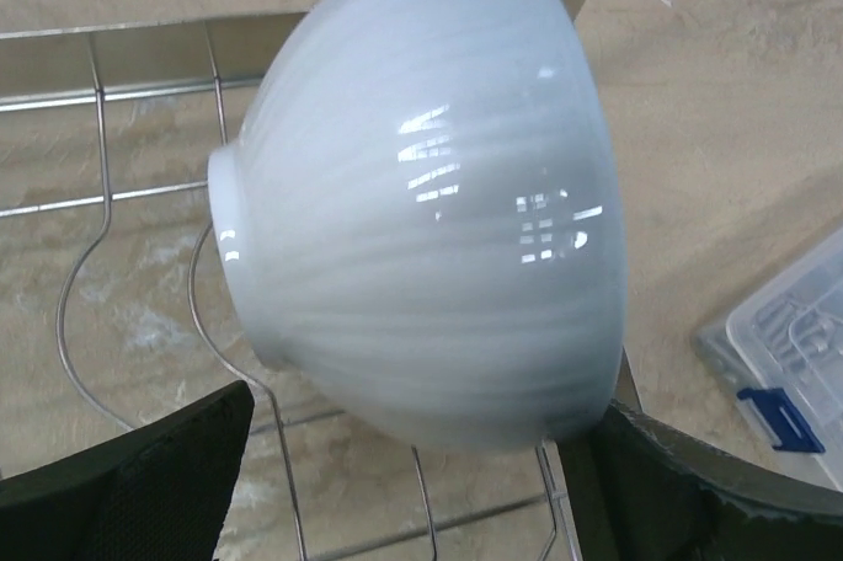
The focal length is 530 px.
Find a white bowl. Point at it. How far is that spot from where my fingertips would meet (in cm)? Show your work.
Where the fingertips would meet: at (410, 390), depth ≈ 14.8 cm
White bowl: at (414, 191), depth ≈ 8.2 cm
Forward = object depth - fingertip depth = 8.2 - 14.8 = -6.6 cm
Right of the fingertips ≈ 0.4 cm
Down from the fingertips ≈ -4.2 cm
Total distance = √(forward² + right² + down²) = √((-6.6)² + 0.4² + (-4.2)²) = 7.8 cm
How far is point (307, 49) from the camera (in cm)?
9.4
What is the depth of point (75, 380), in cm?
19.5
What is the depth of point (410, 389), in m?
0.093
